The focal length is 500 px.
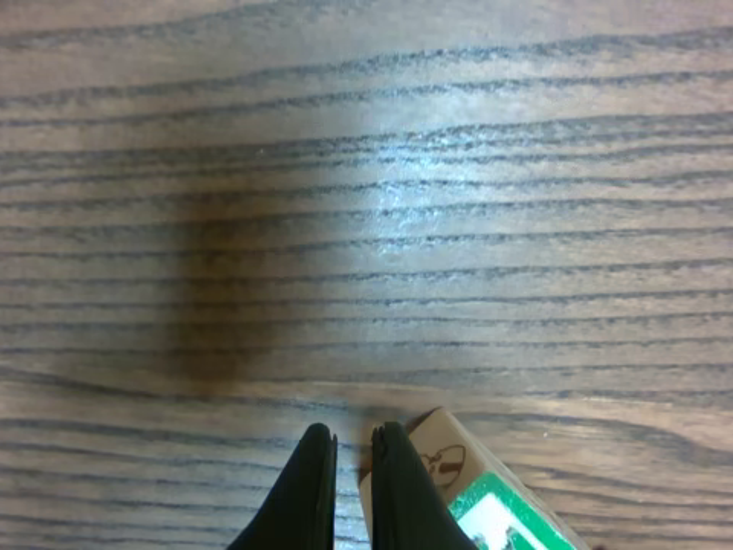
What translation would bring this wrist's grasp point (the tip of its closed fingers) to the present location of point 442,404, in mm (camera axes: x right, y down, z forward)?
(22, -3, 25)

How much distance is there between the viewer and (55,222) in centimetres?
10.4

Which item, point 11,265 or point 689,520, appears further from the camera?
point 689,520

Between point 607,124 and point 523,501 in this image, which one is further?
point 607,124

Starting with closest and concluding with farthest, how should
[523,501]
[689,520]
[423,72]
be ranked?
1. [523,501]
2. [423,72]
3. [689,520]

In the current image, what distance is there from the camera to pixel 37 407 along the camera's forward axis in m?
0.108

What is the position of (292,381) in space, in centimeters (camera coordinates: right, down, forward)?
(-1.7, 2.5, 11.4)

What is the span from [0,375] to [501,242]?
4.59 inches

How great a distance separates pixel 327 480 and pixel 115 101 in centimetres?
8.7

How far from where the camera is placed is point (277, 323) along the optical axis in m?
0.112

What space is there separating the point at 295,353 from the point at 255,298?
0.051ft

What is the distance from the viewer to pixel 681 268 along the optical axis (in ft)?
0.405

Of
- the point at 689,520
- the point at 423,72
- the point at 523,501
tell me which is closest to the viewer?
the point at 523,501

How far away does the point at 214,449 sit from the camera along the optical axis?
0.114 meters

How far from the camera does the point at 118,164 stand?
0.342ft

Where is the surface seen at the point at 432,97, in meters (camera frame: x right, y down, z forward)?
(0.015, -0.040, 0.111)

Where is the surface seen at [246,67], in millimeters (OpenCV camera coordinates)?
(-26, -44, 105)

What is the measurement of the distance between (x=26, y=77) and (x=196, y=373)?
0.072 metres

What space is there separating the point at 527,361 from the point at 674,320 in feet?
0.128

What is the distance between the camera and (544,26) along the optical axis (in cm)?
11.2

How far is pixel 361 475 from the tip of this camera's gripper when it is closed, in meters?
0.028

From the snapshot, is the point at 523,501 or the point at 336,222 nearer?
the point at 523,501

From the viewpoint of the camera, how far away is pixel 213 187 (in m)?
0.107

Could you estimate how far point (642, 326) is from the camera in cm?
12.4

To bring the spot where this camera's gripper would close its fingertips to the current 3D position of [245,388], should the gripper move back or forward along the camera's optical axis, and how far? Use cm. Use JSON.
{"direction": "forward", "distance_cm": 1.8}

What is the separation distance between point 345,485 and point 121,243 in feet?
0.250

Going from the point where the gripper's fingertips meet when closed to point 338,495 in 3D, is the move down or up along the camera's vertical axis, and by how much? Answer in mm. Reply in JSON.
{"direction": "down", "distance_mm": 19}
